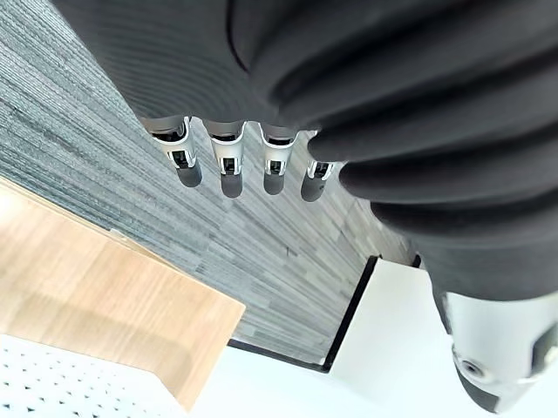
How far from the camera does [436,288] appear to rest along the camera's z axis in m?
0.086

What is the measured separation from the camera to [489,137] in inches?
1.66

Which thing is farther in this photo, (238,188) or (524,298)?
(238,188)

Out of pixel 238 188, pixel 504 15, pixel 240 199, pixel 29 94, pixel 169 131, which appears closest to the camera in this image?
pixel 504 15

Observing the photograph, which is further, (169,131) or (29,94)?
(29,94)

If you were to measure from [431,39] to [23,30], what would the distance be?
677 mm

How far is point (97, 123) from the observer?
524 mm

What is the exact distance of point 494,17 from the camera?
0.113ft

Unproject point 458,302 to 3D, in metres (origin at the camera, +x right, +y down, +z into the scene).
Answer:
(0.053, 0.026, 0.082)

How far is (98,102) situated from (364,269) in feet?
4.178

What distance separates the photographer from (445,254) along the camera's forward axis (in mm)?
67

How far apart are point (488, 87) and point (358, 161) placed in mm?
28

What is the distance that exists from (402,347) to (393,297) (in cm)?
21.5

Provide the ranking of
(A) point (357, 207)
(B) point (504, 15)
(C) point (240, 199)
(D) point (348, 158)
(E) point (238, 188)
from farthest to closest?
(A) point (357, 207)
(C) point (240, 199)
(E) point (238, 188)
(D) point (348, 158)
(B) point (504, 15)

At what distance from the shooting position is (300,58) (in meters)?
0.045

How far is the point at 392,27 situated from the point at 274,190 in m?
0.153

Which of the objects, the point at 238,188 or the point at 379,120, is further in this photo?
the point at 238,188

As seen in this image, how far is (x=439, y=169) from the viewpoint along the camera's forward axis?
1.93 inches

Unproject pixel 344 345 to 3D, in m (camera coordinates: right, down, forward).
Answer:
(0.285, 0.624, 1.293)

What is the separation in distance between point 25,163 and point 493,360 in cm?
67.2

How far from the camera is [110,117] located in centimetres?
53.8

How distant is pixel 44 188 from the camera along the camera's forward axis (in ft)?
1.605

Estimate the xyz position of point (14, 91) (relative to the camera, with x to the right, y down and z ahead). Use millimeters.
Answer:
(-463, -217, 437)
